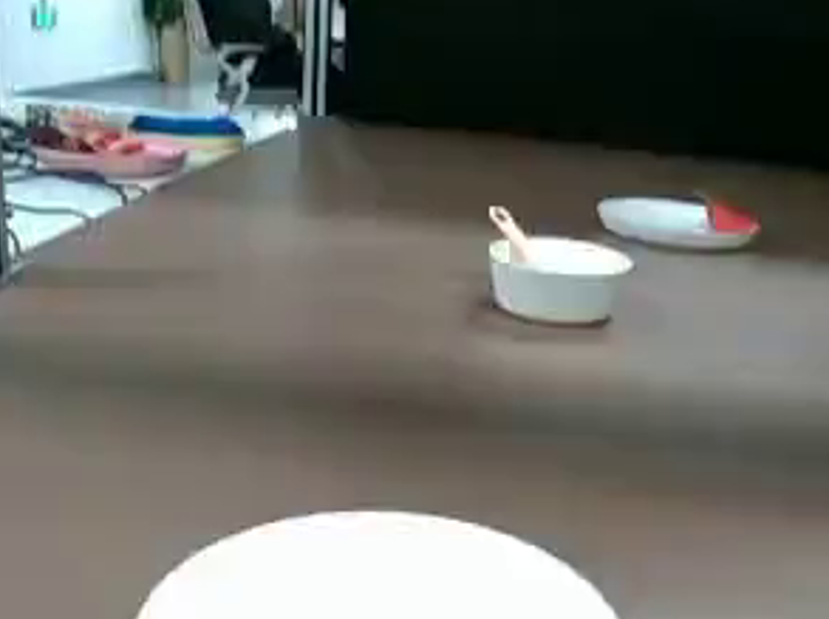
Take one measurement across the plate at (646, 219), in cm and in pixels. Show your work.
True size ≈ 17.9 cm
Opposite edges: (600, 216), (760, 232)
Apparent size = √((760 - 600)² + (232 - 216)²) = 161 px
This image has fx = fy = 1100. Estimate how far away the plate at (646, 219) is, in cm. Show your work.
Distance from the camera = focal length × true size / apparent size = 1100 × 17.9 / 161 = 122.3 cm
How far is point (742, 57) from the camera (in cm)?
184.3
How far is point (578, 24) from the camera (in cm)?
185.1
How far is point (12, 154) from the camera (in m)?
1.324
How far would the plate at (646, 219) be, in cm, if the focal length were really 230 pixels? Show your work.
Distance from the camera = focal length × true size / apparent size = 230 × 17.9 / 161 = 25.6 cm
